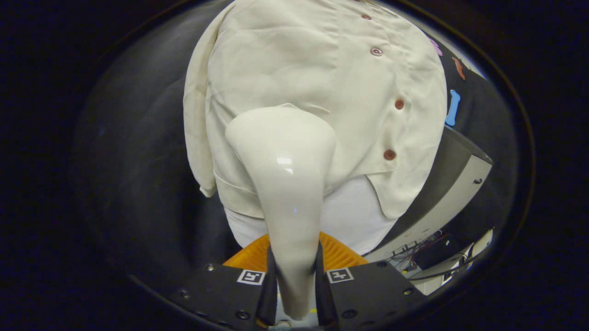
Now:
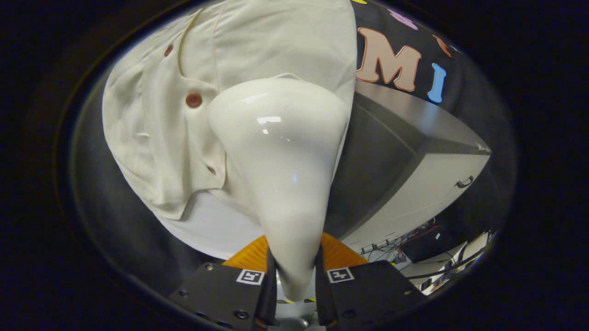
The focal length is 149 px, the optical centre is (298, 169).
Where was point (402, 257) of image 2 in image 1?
[414, 265]
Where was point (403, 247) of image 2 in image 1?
[415, 256]
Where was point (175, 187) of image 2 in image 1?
[352, 156]
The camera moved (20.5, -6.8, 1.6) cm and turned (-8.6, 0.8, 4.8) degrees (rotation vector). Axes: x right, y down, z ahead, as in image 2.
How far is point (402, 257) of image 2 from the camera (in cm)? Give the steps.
Match in image 1: (414, 265)
Lens distortion: too large to triangulate
Depth ~ 70.2 cm
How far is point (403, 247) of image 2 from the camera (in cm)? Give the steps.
Match in image 1: (415, 256)
Lens distortion: too large to triangulate
Depth ~ 73.5 cm
